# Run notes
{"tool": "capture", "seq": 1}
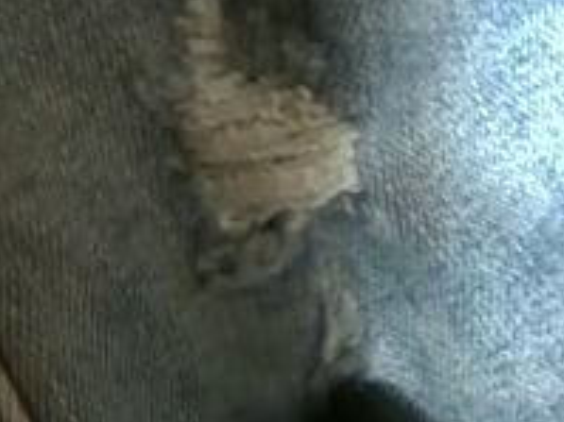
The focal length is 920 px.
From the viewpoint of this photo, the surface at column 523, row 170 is 8.6 centimeters away.
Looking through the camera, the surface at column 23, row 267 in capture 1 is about 8.0 centimeters away.
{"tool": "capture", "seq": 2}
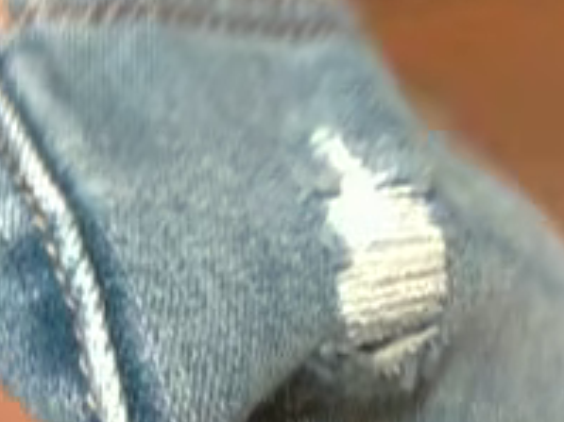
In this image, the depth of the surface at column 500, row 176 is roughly 54.3 centimeters.
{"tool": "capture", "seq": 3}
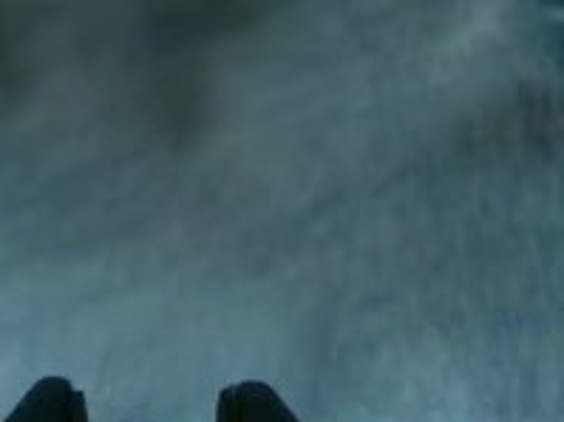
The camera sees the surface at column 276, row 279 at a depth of 13.9 centimeters.
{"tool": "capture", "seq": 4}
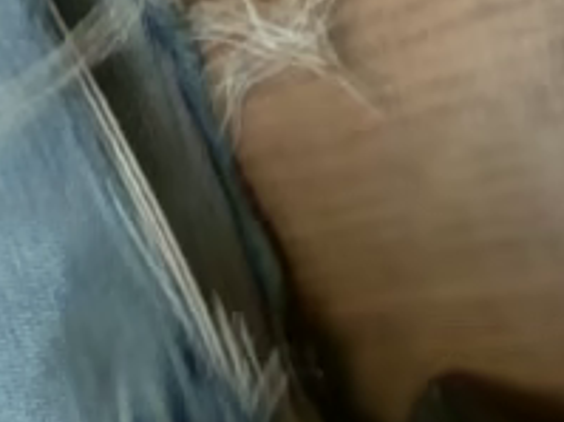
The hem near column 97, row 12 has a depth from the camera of 11.2 centimeters.
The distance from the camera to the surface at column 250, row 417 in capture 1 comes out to 8.8 centimeters.
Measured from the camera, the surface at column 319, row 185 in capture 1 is 8.3 centimeters away.
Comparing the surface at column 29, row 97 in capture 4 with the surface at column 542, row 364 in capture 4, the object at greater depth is the surface at column 29, row 97 in capture 4.
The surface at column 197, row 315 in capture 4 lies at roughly 11.4 centimeters from the camera.
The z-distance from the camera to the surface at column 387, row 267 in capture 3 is 13.9 centimeters.
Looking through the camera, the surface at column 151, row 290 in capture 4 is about 11.6 centimeters away.
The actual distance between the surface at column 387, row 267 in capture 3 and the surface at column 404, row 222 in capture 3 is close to 0.8 centimeters.
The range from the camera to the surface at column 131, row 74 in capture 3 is 11.8 centimeters.
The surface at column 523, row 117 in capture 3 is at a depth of 12.7 centimeters.
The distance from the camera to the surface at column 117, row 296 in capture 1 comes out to 8.3 centimeters.
